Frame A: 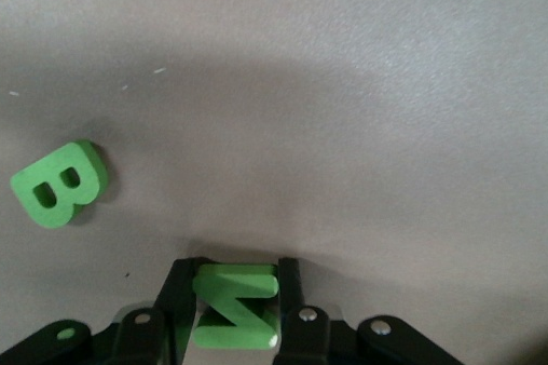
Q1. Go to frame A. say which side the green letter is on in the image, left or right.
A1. left

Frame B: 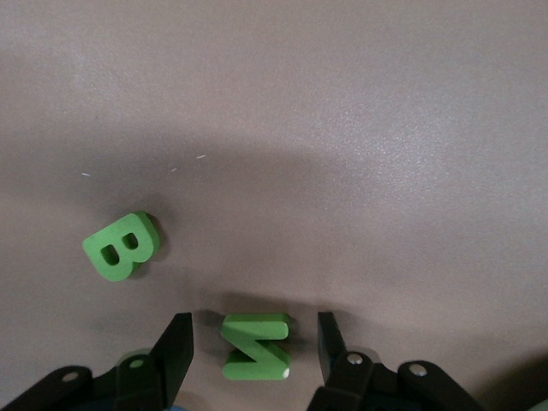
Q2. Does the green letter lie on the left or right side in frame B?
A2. left

